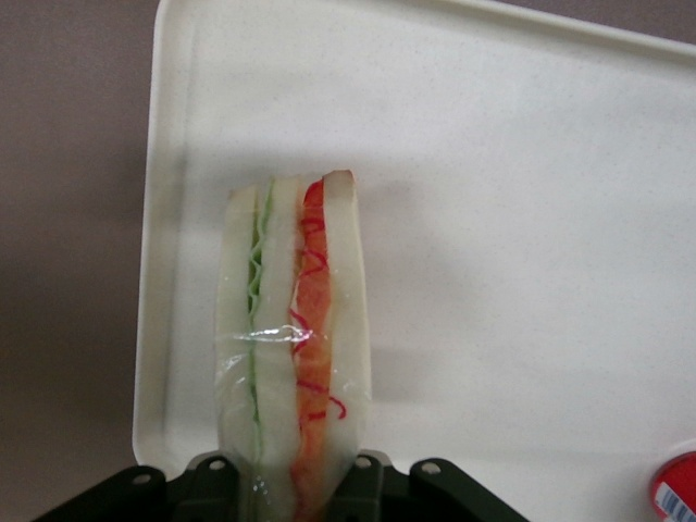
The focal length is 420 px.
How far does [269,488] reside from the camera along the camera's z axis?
0.116 meters

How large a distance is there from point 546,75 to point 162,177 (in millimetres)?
172

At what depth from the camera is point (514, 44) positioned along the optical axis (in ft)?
0.551

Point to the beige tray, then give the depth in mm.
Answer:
(522, 218), 188 mm

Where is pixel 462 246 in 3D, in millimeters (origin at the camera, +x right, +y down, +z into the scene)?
(51, -9, 193)

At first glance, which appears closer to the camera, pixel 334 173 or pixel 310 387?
pixel 310 387

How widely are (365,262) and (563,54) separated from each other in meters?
0.118

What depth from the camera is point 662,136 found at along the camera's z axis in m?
0.174

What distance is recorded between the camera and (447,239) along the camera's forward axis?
0.193 meters

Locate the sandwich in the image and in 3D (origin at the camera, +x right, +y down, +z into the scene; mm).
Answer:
(295, 348), at (-17, 25, 131)

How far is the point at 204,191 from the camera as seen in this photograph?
0.636ft

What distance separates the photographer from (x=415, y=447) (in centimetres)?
22.7

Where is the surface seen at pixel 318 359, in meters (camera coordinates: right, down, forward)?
(-0.010, 0.029, 0.131)

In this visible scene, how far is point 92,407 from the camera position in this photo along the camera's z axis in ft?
0.783

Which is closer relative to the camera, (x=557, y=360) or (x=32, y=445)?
(x=557, y=360)

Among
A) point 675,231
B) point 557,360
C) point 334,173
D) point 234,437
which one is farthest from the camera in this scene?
point 557,360

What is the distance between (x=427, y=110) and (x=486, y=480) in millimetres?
196

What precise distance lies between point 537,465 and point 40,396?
0.280 meters

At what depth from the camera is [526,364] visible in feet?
0.684
